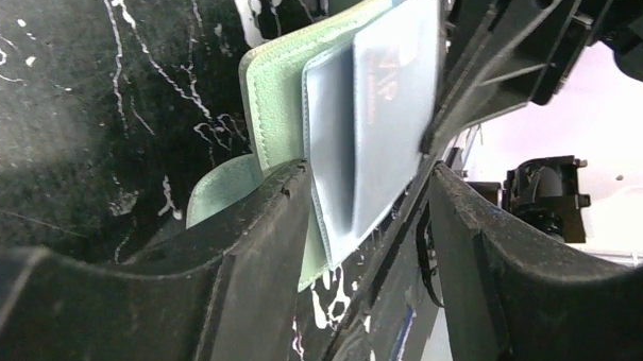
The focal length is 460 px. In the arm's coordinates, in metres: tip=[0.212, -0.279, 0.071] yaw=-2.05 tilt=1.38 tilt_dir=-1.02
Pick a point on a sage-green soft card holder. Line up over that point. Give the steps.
Sage-green soft card holder: pixel (283, 85)
Going straight down, the gripper lands at: (334, 171)
Error right in the image ≈ -0.029 m
Error up in the image ≈ 0.024 m
Image right, in the arm's axes = (cos(yaw), sin(yaw)) = (cos(-2.05), sin(-2.05)) = (-0.461, -0.887)
Image up, in the arm's axes = (-sin(yaw), cos(yaw)) = (0.887, -0.461)
Move = error right × image right + error up × image up = -0.029 × (-0.461, -0.887) + 0.024 × (0.887, -0.461) = (0.035, 0.015) m
Target = tip + move = (0.212, -0.279) + (0.035, 0.015) = (0.247, -0.264) m
Length of the move = √(0.035² + 0.015²) = 0.038 m
Already lined up (within 0.02 m)? 0.038 ≥ 0.02, so no
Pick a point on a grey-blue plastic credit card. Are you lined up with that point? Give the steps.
Grey-blue plastic credit card: pixel (392, 85)
Going straight down, the gripper lands at: (334, 171)
Error right in the image ≈ 0.004 m
Error up in the image ≈ 0.029 m
Image right, in the arm's axes = (cos(yaw), sin(yaw)) = (cos(-2.05), sin(-2.05)) = (-0.461, -0.887)
Image up, in the arm's axes = (-sin(yaw), cos(yaw)) = (0.887, -0.461)
Move = error right × image right + error up × image up = 0.004 × (-0.461, -0.887) + 0.029 × (0.887, -0.461) = (0.024, -0.017) m
Target = tip + move = (0.212, -0.279) + (0.024, -0.017) = (0.236, -0.296) m
Length of the move = √(0.024² + (-0.017)²) = 0.029 m
Lined up (within 0.02 m)? 0.029 ≥ 0.02, so no
